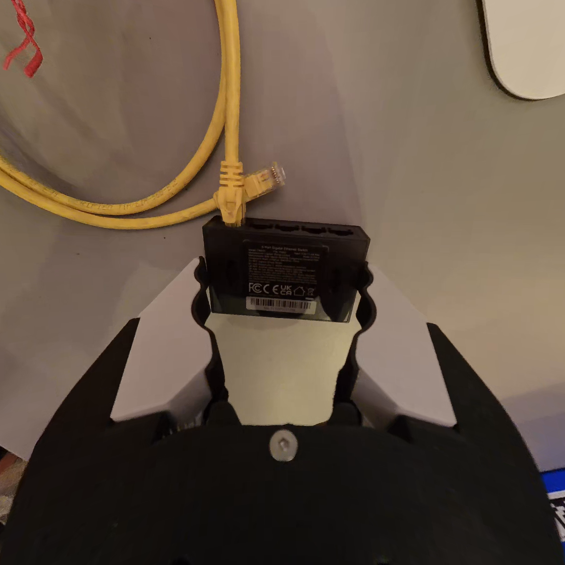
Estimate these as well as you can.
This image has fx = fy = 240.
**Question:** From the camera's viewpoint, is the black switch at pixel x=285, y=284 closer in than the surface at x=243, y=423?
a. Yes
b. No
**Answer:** a.

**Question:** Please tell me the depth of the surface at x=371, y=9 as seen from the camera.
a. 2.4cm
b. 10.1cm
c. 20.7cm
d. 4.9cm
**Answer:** b.

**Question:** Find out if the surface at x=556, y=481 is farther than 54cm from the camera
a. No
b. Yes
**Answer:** a.

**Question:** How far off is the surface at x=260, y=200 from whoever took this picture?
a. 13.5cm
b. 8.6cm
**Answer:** a.

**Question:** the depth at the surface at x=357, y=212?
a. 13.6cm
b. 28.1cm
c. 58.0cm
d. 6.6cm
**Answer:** a.

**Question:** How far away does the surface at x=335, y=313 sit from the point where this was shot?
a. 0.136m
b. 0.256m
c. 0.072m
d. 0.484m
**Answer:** a.

